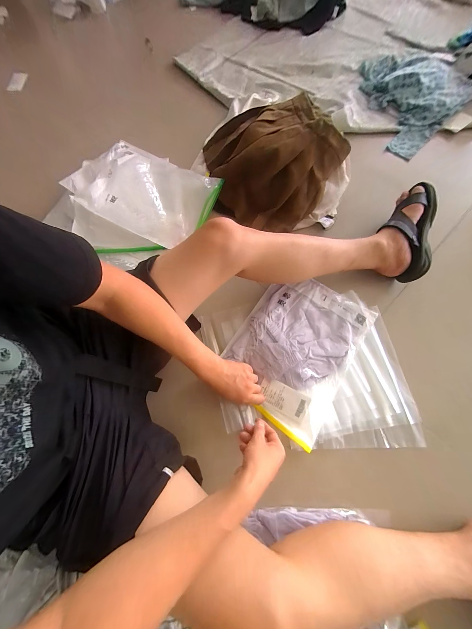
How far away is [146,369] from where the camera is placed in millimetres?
472

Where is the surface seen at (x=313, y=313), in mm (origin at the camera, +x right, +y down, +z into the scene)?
(212, -3, 611)

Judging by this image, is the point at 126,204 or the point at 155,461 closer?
the point at 155,461

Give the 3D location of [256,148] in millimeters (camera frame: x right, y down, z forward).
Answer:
(63, -508, 682)

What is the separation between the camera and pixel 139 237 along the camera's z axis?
2.214 feet

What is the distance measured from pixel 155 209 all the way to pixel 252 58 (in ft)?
3.557

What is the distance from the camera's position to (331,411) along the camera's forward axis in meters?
0.550

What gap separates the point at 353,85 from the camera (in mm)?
997

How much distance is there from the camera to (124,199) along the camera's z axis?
688 millimetres

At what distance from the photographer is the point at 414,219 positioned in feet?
2.051

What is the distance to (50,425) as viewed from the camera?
290 mm

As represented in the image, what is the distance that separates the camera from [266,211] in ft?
2.266

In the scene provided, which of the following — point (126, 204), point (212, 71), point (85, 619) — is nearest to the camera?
point (85, 619)

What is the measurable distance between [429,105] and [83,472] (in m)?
1.557

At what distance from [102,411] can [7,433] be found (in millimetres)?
149

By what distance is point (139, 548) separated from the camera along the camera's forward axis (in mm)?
297

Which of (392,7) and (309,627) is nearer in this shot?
(309,627)

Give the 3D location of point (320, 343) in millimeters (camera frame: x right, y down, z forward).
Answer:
(223, 75, 590)

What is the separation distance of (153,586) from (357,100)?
1519mm

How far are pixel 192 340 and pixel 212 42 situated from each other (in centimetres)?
142.1

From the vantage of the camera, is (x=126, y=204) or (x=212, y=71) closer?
(x=126, y=204)

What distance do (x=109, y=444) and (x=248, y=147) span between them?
0.851 metres

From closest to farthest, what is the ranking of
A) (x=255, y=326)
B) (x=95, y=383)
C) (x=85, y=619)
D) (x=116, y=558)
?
(x=85, y=619), (x=116, y=558), (x=95, y=383), (x=255, y=326)
